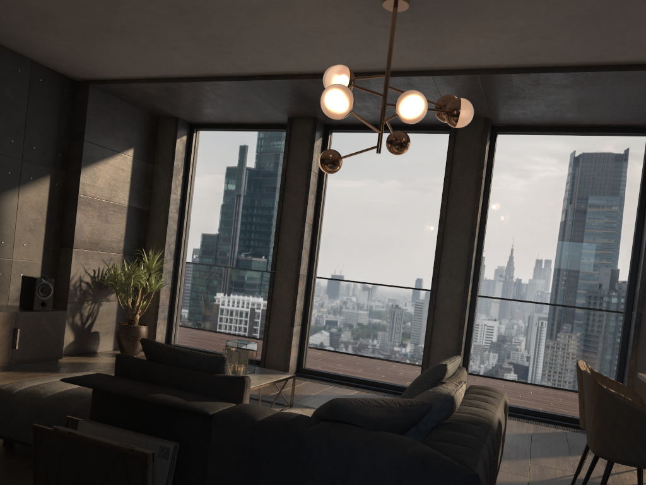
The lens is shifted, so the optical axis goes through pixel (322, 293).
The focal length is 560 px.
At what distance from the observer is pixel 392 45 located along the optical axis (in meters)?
3.65

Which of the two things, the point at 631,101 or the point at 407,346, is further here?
the point at 407,346

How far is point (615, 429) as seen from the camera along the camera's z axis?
3.00m

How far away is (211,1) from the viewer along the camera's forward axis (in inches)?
156

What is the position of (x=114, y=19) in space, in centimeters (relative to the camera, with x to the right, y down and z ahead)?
(-166, -219, 445)

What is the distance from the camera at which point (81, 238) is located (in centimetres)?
626

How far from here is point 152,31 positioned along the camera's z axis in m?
4.60

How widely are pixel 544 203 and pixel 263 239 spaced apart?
3.27 metres

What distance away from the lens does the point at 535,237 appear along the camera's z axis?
5791 millimetres

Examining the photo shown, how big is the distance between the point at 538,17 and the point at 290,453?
3.23 m

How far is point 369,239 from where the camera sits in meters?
6.44

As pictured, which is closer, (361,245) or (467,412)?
(467,412)

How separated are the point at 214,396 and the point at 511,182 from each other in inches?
174

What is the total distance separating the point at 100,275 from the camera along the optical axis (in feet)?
21.6

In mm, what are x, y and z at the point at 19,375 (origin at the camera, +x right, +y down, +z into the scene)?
(-2767, 744, 5075)

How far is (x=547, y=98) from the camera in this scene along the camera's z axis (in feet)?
16.3

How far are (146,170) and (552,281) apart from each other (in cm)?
504

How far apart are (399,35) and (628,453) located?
3.20 metres

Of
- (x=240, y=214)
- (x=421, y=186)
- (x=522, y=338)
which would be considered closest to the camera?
(x=522, y=338)

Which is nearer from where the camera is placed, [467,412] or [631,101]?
[467,412]

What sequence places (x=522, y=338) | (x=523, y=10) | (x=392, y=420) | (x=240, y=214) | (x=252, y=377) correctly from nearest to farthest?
(x=392, y=420) → (x=523, y=10) → (x=252, y=377) → (x=522, y=338) → (x=240, y=214)

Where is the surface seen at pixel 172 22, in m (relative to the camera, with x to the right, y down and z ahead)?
(-1.18, -2.13, 4.38)

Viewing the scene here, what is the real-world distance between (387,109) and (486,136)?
105 cm
